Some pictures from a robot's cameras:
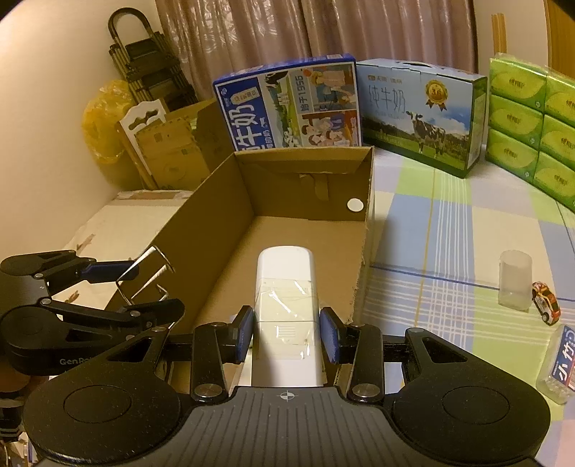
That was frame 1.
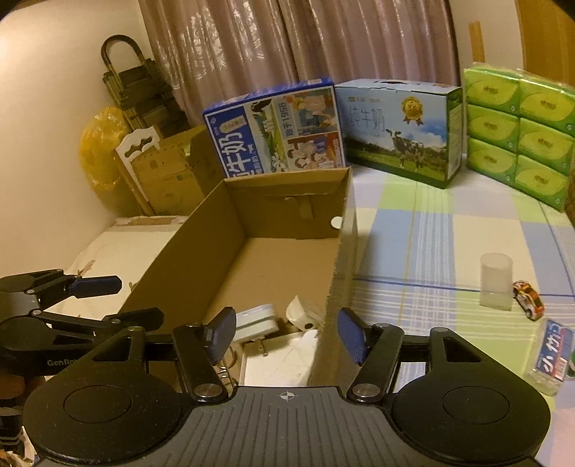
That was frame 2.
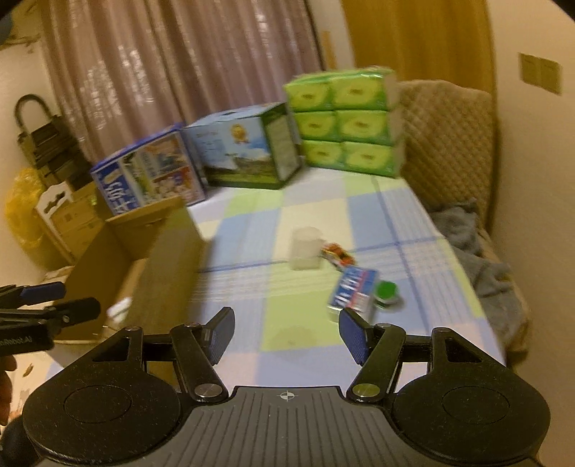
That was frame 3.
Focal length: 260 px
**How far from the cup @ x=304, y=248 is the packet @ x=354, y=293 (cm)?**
15.7 centimetres

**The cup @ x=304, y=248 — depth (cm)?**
47.9 centimetres

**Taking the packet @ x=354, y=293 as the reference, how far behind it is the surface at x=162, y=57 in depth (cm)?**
83.8 centimetres

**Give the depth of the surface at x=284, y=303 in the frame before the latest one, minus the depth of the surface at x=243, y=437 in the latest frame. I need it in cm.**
33.1 centimetres

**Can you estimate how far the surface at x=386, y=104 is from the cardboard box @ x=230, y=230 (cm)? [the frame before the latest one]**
39.6 centimetres

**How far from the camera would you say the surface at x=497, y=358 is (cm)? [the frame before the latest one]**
22.3 centimetres

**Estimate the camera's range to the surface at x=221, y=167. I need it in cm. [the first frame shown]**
36.9 centimetres

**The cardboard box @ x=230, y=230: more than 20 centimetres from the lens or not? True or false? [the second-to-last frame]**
True

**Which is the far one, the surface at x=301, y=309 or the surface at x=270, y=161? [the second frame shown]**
The surface at x=270, y=161

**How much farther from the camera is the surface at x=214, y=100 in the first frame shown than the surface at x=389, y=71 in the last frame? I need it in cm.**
62.9 centimetres

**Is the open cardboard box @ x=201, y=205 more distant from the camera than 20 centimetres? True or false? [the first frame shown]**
True

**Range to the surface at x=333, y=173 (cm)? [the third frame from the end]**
36.1 centimetres

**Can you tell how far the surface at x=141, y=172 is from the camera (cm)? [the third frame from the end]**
126.3 centimetres

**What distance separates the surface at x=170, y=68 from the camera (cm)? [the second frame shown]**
150.9 centimetres

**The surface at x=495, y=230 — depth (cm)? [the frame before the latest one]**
36.4 centimetres

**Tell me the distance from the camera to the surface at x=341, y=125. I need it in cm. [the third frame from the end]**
49.5 centimetres

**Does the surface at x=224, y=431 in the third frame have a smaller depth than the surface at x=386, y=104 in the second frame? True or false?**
True

